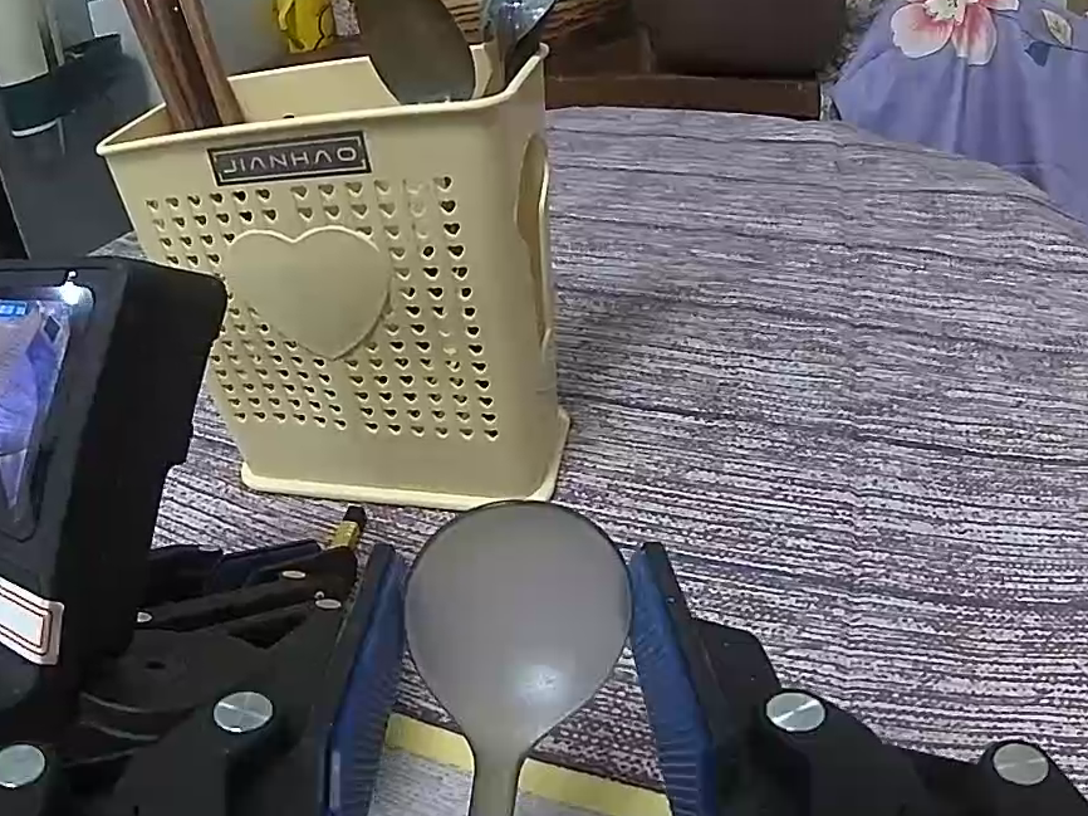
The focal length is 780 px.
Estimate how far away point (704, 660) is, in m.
0.090
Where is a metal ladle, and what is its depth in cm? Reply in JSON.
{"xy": [413, 38], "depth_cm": 21.4}
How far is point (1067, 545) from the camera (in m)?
0.223
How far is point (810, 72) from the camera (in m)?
0.711
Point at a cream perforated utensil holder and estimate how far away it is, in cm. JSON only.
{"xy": [378, 242], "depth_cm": 22.1}
